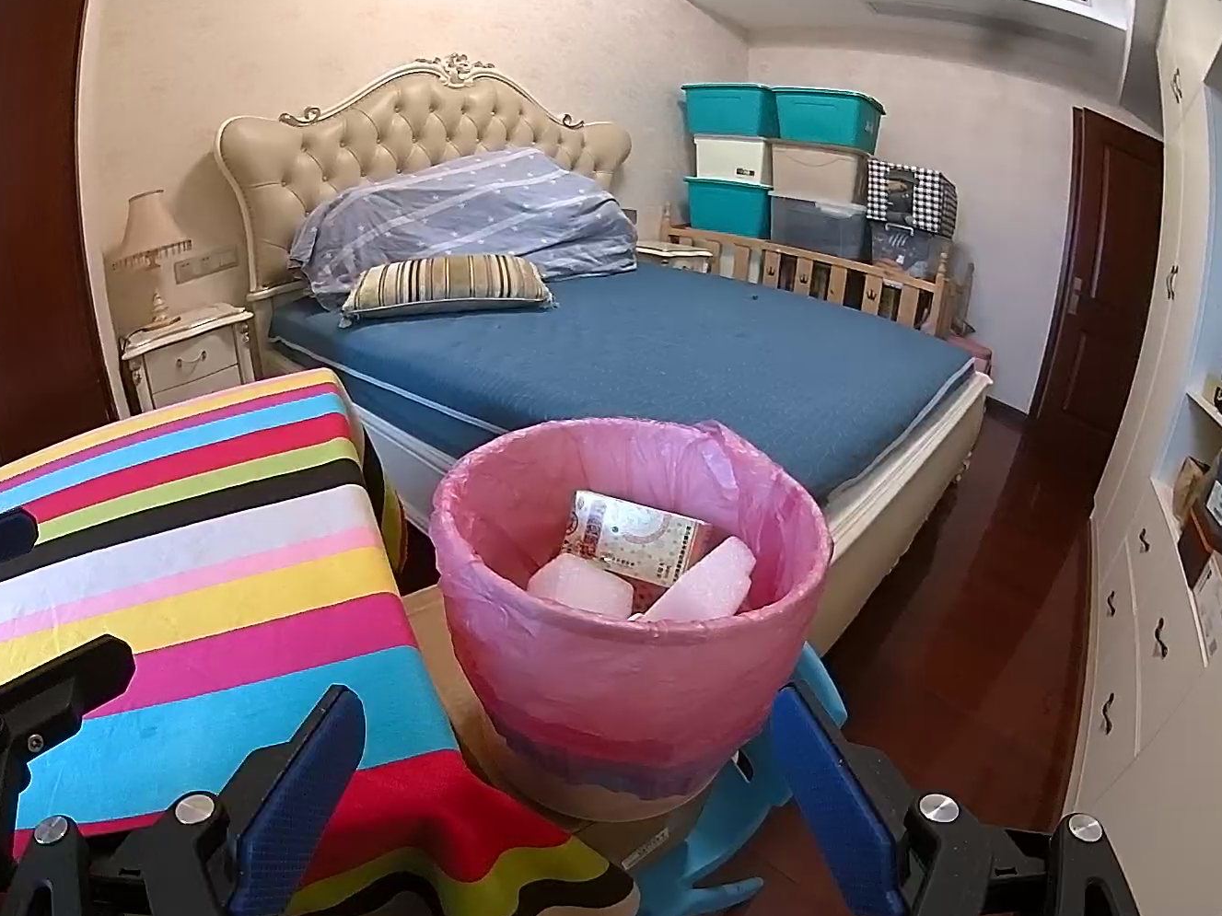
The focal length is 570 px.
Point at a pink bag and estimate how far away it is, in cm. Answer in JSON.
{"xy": [631, 663], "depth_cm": 23.7}
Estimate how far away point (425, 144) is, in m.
1.815
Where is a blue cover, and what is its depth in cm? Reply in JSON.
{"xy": [658, 348], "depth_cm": 109.0}
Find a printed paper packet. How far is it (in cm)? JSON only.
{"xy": [640, 537], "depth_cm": 38.4}
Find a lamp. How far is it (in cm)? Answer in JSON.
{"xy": [153, 233], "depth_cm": 125.7}
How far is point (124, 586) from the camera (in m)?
0.276
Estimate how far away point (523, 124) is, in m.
2.046
